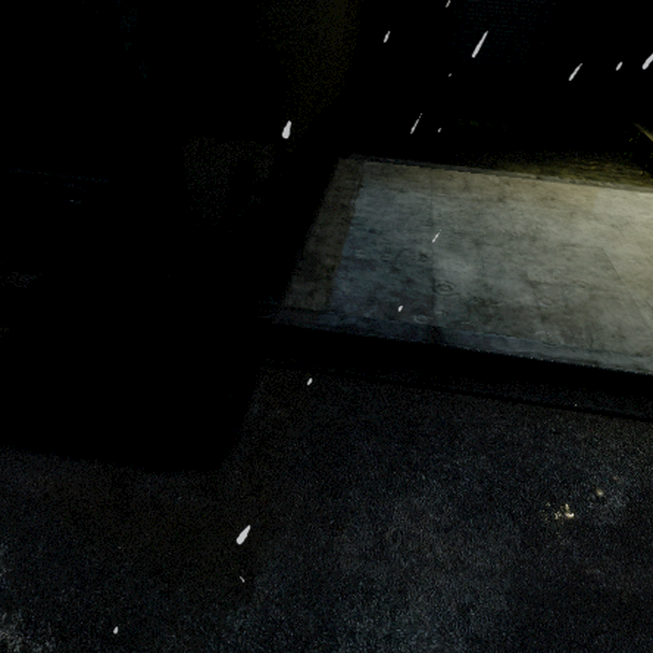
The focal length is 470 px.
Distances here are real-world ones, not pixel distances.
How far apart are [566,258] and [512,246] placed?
2.46ft

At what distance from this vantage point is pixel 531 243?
6.95 metres

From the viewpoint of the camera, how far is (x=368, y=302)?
5545 millimetres

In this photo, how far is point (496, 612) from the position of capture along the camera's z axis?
10.2 feet

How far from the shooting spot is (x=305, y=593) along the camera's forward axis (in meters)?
3.16

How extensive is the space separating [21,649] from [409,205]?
23.4 feet

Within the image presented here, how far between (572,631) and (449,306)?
343cm

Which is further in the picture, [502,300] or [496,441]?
[502,300]

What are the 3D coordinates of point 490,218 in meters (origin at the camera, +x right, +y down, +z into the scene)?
(2.60, -1.68, 7.55)

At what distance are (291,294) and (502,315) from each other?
247cm

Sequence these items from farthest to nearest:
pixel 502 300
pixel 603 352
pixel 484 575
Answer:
1. pixel 502 300
2. pixel 603 352
3. pixel 484 575

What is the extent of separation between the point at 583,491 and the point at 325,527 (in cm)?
225

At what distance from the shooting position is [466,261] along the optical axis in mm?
6439

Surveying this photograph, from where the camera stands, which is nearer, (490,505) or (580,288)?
(490,505)

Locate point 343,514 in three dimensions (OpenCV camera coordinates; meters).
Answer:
(0.14, 1.50, 3.65)

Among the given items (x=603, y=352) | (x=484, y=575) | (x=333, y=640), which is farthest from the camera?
(x=603, y=352)

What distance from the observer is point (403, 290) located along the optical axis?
5786 millimetres

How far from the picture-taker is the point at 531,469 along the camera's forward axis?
408 centimetres

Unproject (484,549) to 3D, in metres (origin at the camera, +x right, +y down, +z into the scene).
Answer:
(1.22, 1.71, 3.47)

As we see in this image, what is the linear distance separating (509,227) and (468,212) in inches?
27.7

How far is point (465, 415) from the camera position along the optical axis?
4557 millimetres

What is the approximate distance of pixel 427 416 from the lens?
4.52 m
